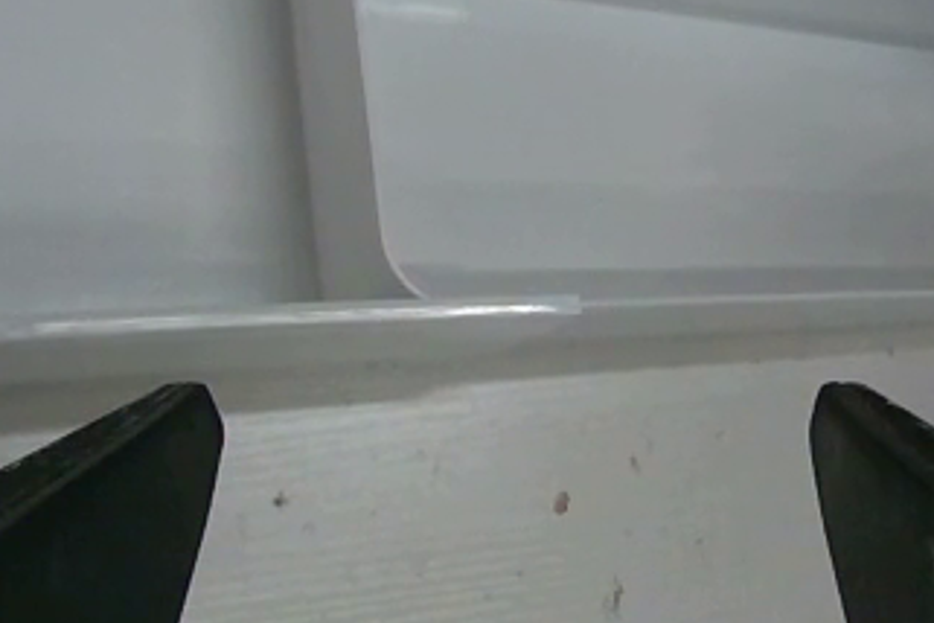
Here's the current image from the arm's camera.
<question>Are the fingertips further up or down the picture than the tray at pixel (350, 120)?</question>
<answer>Down.</answer>
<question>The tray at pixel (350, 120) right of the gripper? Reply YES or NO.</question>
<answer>NO.</answer>
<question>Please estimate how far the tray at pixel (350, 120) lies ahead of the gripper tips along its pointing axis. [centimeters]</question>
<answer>9.8 cm.</answer>
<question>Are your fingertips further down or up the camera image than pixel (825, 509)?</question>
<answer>Up.</answer>
